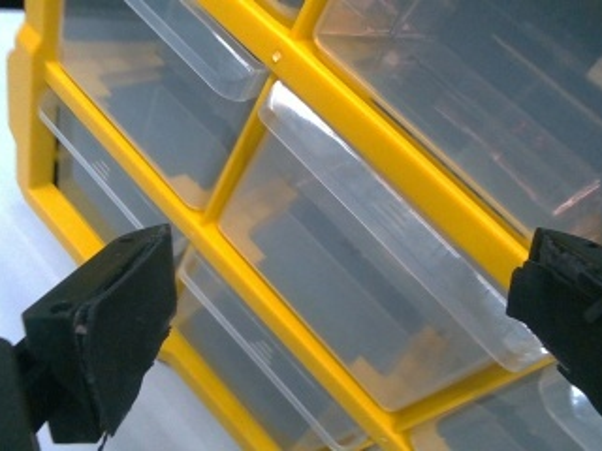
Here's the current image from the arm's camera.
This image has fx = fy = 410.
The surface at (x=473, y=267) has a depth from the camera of 0.119 m.
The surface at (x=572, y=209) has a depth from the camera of 0.105 m.
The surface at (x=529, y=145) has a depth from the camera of 0.108 m.
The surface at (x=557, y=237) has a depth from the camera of 0.084 m.
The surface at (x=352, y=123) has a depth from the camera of 0.125 m.
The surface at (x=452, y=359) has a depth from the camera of 0.141 m.
